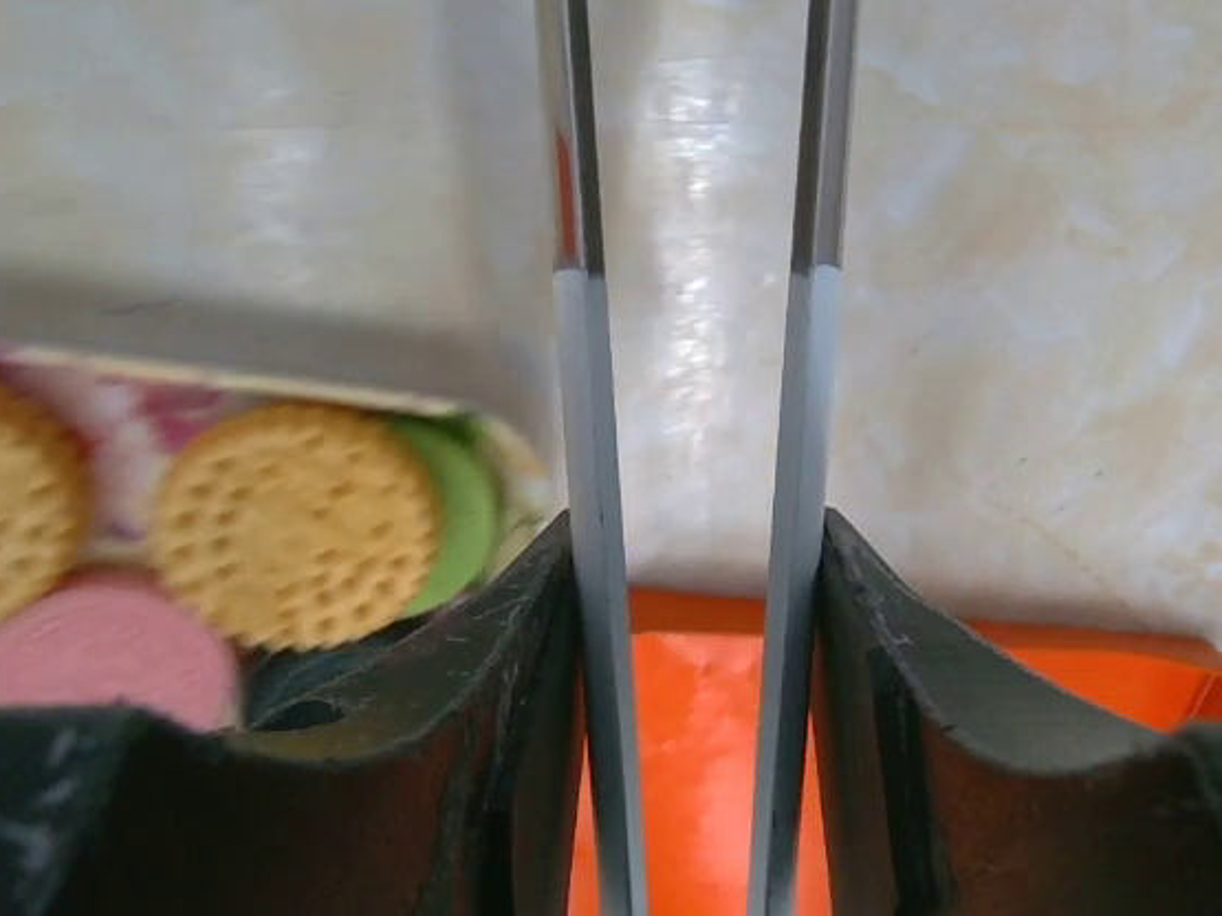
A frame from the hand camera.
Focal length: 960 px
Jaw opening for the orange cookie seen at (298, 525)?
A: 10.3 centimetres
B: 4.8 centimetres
B
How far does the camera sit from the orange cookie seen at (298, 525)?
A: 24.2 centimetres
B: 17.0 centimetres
B
